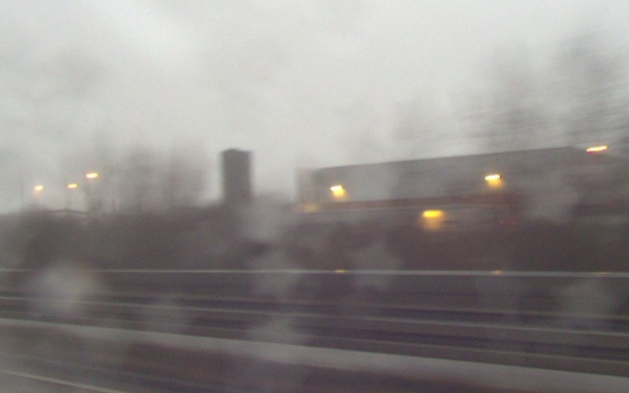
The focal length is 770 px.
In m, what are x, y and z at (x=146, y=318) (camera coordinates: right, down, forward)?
(-2.08, 1.46, 9.46)

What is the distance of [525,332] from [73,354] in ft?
21.4

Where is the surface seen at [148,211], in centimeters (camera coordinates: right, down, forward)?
(-706, 65, 3285)

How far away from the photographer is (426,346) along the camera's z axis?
21.6ft

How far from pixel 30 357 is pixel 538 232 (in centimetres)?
1472

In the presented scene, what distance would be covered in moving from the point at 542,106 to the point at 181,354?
19.3 meters

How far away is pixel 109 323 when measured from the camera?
9862 mm

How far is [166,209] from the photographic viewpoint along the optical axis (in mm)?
32349

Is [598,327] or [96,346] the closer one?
[598,327]

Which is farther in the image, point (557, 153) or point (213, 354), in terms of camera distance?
point (557, 153)

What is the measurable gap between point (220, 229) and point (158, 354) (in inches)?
779

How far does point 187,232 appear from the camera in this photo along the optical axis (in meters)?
33.6

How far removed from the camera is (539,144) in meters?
25.5

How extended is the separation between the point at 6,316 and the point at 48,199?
2999 cm

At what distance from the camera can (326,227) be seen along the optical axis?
33.4 metres

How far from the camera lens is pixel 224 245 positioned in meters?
29.4

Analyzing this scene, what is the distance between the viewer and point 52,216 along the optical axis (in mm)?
40378

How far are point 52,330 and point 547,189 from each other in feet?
48.0

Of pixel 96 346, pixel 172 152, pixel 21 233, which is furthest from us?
pixel 21 233

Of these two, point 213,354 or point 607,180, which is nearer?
point 213,354

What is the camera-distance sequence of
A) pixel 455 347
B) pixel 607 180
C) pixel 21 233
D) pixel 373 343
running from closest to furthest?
pixel 455 347
pixel 373 343
pixel 607 180
pixel 21 233

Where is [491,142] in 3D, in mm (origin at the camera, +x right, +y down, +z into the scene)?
(6282, -1848, 27531)

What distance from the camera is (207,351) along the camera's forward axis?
10752 mm
